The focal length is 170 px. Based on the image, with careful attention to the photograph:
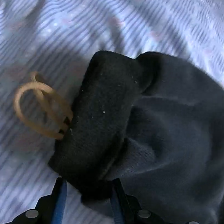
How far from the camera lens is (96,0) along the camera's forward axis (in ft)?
0.640

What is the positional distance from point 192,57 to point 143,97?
16.7 centimetres

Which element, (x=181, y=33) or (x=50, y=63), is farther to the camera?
(x=181, y=33)

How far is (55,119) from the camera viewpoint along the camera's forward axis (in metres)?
0.137

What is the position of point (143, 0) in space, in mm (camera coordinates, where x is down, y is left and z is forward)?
(-177, -55, 220)

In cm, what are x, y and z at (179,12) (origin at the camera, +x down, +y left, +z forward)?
(-18.7, -12.8, 25.4)

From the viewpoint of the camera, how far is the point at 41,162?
0.424 ft

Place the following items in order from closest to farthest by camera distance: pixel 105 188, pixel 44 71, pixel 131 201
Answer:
pixel 131 201, pixel 105 188, pixel 44 71

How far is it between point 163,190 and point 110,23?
192 millimetres

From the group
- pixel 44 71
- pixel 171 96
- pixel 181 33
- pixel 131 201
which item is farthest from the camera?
pixel 181 33

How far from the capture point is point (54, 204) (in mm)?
73

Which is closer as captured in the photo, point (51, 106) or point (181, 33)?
point (51, 106)

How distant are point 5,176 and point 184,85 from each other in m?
0.167

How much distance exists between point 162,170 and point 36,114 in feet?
0.379

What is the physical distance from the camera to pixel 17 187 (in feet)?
0.382

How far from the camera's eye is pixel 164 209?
131 mm

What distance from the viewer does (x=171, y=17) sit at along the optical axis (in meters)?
0.234

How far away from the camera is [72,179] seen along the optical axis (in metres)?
0.104

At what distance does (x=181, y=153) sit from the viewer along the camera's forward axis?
13.0cm

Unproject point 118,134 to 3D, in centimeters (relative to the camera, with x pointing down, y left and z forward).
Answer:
(1.3, -0.4, 10.0)

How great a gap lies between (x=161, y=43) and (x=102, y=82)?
159 mm

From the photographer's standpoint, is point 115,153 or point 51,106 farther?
point 51,106

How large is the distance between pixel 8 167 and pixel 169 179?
138mm
